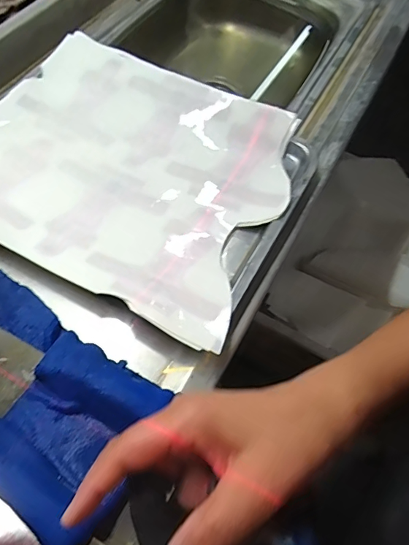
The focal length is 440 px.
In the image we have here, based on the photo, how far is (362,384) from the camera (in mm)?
270

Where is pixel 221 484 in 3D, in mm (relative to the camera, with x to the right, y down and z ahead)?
(7, 102, 215)

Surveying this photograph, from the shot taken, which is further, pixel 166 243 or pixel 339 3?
pixel 339 3

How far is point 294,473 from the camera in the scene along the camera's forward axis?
219 millimetres

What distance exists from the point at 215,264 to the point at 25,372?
0.203 meters

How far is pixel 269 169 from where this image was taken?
1.704ft

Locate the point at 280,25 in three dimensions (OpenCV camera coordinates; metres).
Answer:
(0.136, -0.461, 0.864)

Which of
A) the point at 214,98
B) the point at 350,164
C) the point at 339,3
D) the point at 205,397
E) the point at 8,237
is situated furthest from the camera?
the point at 350,164

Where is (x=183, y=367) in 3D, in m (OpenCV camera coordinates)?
(-0.020, 0.083, 0.386)

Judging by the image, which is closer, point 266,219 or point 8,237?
point 8,237

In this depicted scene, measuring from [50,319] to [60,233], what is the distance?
0.093 m

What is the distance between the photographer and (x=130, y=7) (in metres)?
0.731

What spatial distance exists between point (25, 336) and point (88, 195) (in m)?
0.177

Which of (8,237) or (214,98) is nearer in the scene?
(8,237)

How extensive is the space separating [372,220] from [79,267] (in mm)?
828

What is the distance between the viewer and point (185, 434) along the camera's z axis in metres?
0.223

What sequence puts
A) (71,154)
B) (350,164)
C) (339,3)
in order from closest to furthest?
(71,154)
(339,3)
(350,164)

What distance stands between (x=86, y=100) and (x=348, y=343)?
0.693 m

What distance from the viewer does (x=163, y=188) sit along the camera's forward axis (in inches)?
19.60

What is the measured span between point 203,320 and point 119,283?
85 mm

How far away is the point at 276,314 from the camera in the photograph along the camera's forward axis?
3.147ft

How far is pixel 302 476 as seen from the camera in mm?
220

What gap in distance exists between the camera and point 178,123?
0.550 meters
